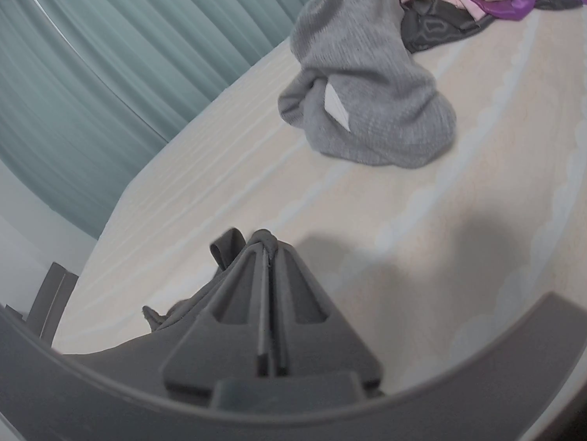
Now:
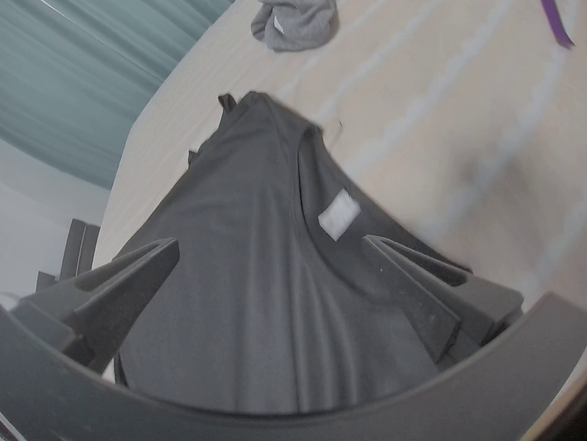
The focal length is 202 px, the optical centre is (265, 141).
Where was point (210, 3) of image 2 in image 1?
[231, 66]
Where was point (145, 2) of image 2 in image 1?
[162, 54]
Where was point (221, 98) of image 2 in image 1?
[216, 245]
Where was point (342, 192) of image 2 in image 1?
out of view
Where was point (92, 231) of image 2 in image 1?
[70, 279]
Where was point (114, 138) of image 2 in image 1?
[111, 190]
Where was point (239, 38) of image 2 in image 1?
[258, 112]
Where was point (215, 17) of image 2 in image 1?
[233, 79]
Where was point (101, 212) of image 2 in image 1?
[85, 262]
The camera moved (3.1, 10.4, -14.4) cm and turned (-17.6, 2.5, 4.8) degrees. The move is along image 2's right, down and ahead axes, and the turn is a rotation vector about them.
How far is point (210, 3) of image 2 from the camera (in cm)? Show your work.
Match in image 1: (231, 66)
Lens distortion: too large to triangulate
Estimated depth ~ 119.0 cm
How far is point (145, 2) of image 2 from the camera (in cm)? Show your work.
Match in image 1: (162, 54)
Lens distortion: too large to triangulate
Estimated depth ~ 105.1 cm
